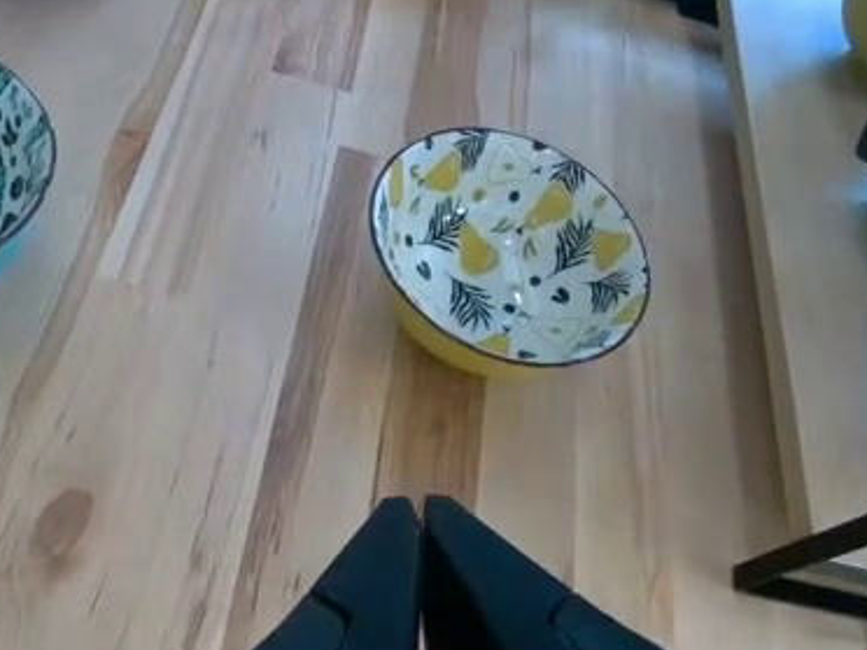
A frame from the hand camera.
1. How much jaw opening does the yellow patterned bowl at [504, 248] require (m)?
0.104 m
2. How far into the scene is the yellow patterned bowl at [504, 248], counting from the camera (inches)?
14.1 in
